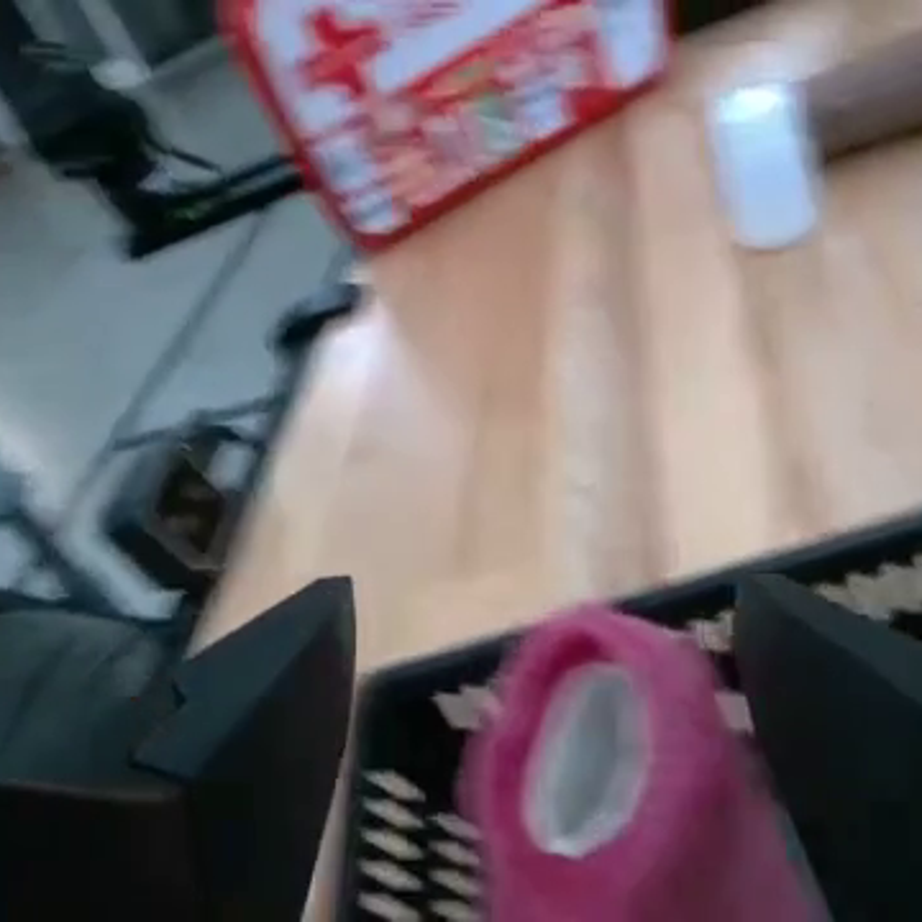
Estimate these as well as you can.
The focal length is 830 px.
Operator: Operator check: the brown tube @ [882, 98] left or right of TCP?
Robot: right
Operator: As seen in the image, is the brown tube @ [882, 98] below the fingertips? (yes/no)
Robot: no
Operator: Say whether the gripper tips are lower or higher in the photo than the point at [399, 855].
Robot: higher
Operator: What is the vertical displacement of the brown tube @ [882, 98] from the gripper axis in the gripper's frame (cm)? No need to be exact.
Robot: up: 8 cm
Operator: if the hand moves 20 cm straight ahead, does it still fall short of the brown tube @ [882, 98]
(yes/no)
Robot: yes
